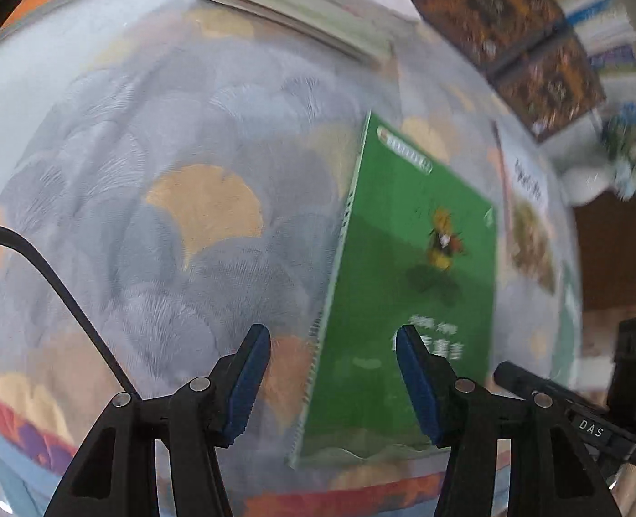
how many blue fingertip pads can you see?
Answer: Two
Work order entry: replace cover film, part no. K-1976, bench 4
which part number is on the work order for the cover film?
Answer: The part number is K-1976.
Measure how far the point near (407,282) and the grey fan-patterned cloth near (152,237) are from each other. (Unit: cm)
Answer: 14.1 centimeters
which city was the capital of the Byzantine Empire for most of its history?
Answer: Constantinople
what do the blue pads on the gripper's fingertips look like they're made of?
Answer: They look like rubber or a similar soft plastic.
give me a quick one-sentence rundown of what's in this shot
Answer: A black two-jaw gripper with blue pads is over a grey and tan patterned surface, with a green book between its jaws and other books or booklets around the edges.
